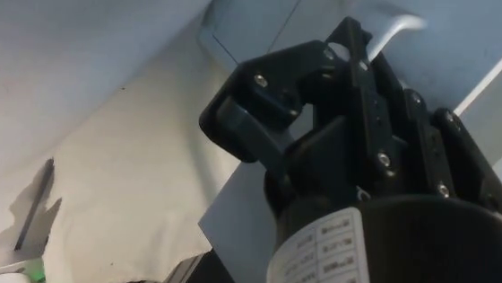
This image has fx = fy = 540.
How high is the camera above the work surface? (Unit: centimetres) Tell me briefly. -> The camera is 38.8 centimeters above the work surface.
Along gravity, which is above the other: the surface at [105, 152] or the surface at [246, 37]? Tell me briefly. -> Of the surface at [105, 152] and the surface at [246, 37], the surface at [246, 37] is higher.
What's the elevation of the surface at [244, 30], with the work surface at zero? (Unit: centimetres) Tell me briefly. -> Measured up from the work surface, the surface at [244, 30] is at 5.4 centimeters.
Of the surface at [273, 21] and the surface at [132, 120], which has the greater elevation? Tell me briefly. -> Of the surface at [273, 21] and the surface at [132, 120], the surface at [273, 21] is higher.
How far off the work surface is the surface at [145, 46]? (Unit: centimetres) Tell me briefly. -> Measured up from the work surface, the surface at [145, 46] is at 1.5 centimeters.
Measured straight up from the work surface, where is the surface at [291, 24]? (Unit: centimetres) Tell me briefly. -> The surface at [291, 24] is 10.0 centimeters above the work surface.
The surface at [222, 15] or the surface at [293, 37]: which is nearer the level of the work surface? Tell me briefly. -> The one that's lower is the surface at [222, 15].
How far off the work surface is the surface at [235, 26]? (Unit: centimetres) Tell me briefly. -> The surface at [235, 26] is 4.1 centimeters above the work surface.
